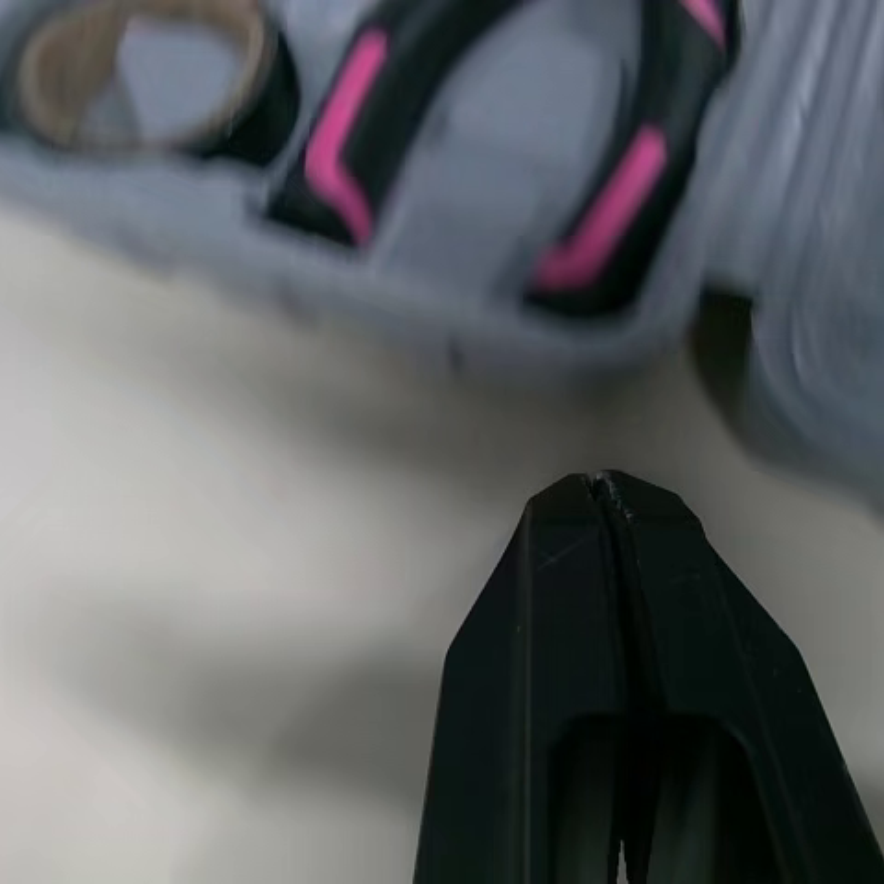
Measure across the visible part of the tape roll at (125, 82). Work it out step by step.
Actual size ≈ 4.2 cm
Edges: (15, 82), (297, 82)
Size in pixels = 297 - 15 = 282 px
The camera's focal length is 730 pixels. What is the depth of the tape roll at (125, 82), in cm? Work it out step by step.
Depth = focal length · actual size / size in pixels = 730 · 4.2 / 282 = 10.9 cm
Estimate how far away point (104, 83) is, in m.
0.110
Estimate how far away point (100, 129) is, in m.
0.106
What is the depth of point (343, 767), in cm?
9.0
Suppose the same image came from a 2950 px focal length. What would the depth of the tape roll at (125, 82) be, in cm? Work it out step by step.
Depth = focal length · actual size / size in pixels = 2950 · 4.2 / 282 = 43.9 cm
